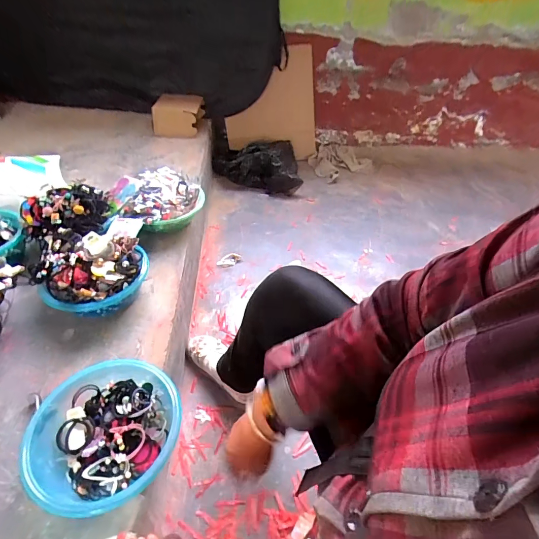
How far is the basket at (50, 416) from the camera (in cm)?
55.2
